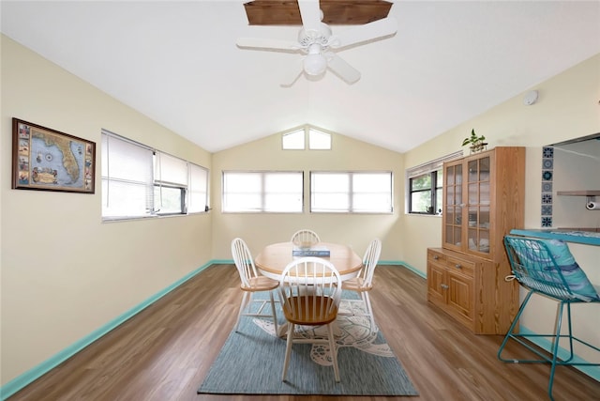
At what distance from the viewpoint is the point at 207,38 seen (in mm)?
2082

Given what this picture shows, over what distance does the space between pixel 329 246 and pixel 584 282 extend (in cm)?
204

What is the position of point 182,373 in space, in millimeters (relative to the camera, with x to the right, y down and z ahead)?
(-897, 1315, 1844)

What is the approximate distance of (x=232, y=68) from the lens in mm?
2578

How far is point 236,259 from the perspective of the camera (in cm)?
240

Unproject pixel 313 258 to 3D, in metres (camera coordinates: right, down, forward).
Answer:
(0.10, 0.41, 1.70)

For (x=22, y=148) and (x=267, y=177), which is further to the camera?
(x=267, y=177)

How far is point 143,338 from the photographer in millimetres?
2295

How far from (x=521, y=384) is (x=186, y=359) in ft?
8.35

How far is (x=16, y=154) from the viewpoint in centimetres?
163

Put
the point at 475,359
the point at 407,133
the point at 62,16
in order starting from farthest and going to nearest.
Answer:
the point at 407,133 > the point at 475,359 > the point at 62,16

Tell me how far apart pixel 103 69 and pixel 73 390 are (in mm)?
2492

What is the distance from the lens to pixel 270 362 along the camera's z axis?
77.7 inches

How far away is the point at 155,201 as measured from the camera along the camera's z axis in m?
3.29

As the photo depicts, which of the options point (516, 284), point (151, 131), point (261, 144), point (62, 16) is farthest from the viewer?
point (261, 144)

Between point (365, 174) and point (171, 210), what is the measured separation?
379cm

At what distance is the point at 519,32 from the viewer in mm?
1784

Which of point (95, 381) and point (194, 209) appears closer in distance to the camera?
point (95, 381)

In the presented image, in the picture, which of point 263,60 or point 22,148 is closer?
point 22,148

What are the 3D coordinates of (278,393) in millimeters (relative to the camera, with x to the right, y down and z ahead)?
(-143, 1306, 1644)

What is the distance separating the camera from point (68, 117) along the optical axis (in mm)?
2037

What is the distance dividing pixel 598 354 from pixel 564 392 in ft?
1.46

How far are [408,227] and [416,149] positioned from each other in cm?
154
